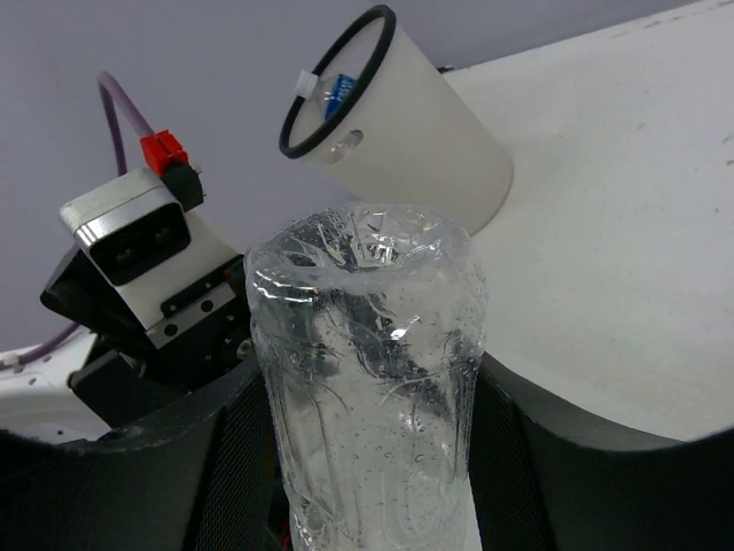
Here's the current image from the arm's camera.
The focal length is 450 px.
- the surface at column 653, row 284 distance to camera: 38.5 centimetres
- the surface at column 699, row 113 distance to camera: 42.4 centimetres
- the surface at column 603, row 98 distance to camera: 52.4 centimetres
- the surface at column 51, row 59 distance to camera: 61.8 centimetres
- the surface at column 216, row 100 distance to camera: 73.3 centimetres
- the surface at column 181, row 44 distance to camera: 69.2 centimetres
- camera range to the surface at column 555, row 100: 58.6 centimetres
